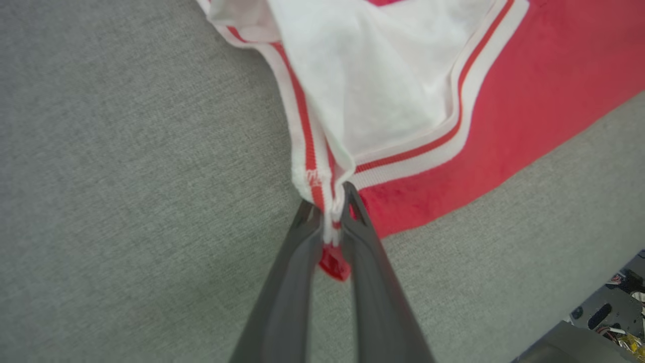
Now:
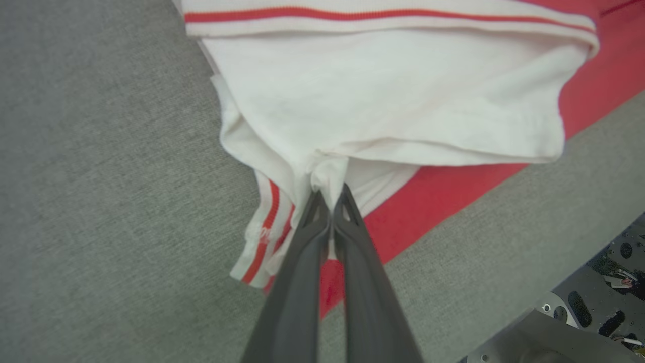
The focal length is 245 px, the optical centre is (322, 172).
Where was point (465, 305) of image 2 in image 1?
[505, 340]
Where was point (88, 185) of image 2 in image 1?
[175, 265]
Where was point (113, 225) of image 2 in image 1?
[203, 301]
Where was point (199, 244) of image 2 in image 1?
hidden
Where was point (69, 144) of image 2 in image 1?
[152, 226]
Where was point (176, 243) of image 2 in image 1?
hidden
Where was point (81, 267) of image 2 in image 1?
[174, 339]
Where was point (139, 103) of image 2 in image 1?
[221, 183]
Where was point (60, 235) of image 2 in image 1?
[150, 313]
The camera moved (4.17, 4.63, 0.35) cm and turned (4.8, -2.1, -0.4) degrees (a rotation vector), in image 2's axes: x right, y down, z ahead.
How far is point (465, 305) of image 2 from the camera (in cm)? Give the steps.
In image 1: (505, 340)
Lens distortion: too large to triangulate
Depth ≈ 13.0 cm
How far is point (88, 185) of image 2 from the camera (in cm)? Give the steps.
In image 1: (175, 265)
Lens distortion: too large to triangulate
Depth ≈ 10.7 cm
